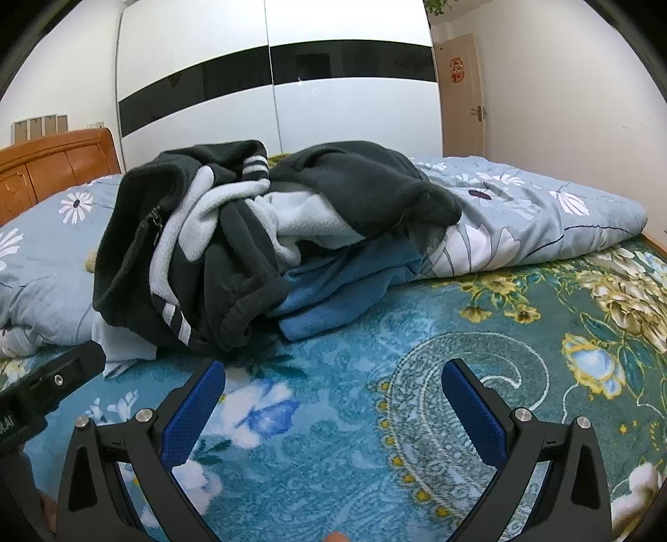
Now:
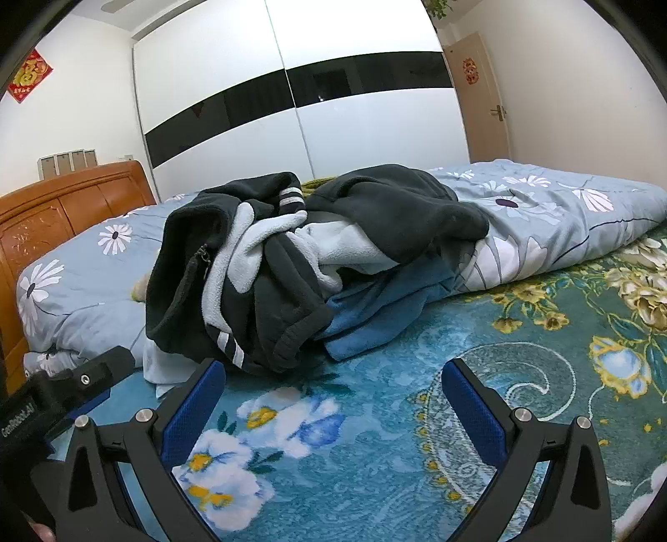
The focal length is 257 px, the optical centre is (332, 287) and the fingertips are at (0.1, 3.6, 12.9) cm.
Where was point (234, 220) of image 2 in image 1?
[191, 183]
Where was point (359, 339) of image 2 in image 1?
[316, 318]
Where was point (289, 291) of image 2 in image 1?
[242, 261]
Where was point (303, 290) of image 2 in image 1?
[257, 260]
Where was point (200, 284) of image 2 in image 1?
[150, 250]
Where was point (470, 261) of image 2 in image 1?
[439, 246]
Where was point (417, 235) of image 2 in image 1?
[385, 207]
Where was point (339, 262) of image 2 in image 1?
[299, 233]
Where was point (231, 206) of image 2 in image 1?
[190, 167]
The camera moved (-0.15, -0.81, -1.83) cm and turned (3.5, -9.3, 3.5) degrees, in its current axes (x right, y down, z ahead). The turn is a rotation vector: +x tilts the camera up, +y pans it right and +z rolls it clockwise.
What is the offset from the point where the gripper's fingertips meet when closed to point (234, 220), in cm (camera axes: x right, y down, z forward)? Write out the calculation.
Same point in image 1: (191, 183)
Lens distortion: too large to triangulate
Estimated depth ≈ 21.4 cm
Right of the camera ≈ -8.9 cm
Down from the camera ≈ -6.0 cm
From the fingertips = (right, down, depth) - fingertips = (-8.9, -6.0, 21.4) - (0.1, 3.6, 12.9) = (-9.0, -9.6, 8.5) cm
Is that point where the fingertips would close? no
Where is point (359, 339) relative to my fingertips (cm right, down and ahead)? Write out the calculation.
Same point in image 1: (316, 318)
Lens distortion: small
With the camera's turn undone = (316, 318) rotated by (-3.5, 9.3, -3.5) degrees = (360, 334)
Parallax in y = 334 - 339 = -5 px, too small to triangulate
Estimated depth ≈ 22.4 cm
Right of the camera = (x - centre x) · depth / focal length = (359 - 332) · 22.4 / 257 = 2.4 cm
Down from the camera = (y - centre y) · depth / focal length = (339 - 287) · 22.4 / 257 = 4.5 cm
From the fingertips = (right, down, depth) - fingertips = (2.4, 4.5, 22.4) - (0.1, 3.6, 12.9) = (2.3, 0.9, 9.5) cm
Is that point where the fingertips would close? no
